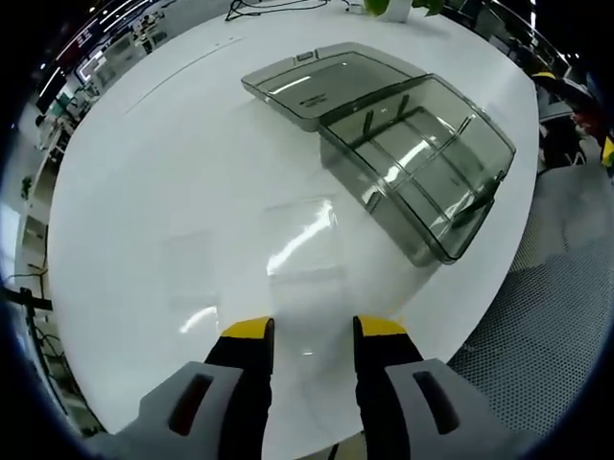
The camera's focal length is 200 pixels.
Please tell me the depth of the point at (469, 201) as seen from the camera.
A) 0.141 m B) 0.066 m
A
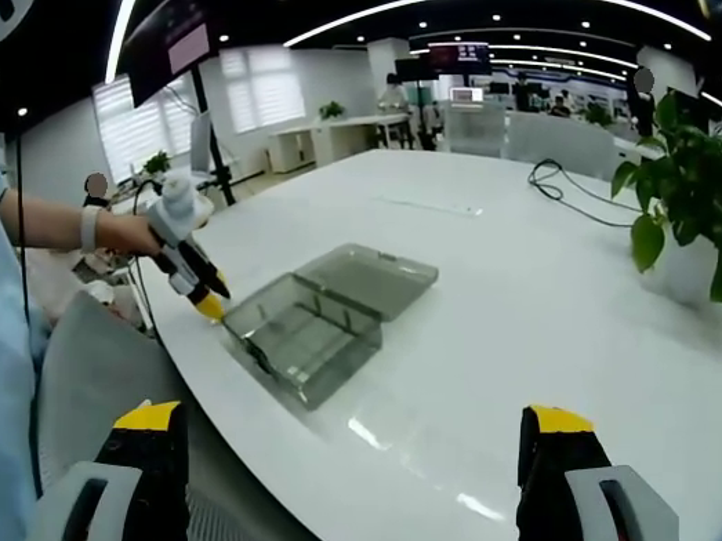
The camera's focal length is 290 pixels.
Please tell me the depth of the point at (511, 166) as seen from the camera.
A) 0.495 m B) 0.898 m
B
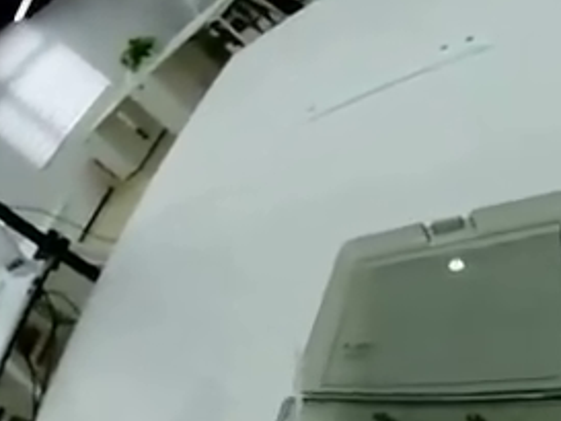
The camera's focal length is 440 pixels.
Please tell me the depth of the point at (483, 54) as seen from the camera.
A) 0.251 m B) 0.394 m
B
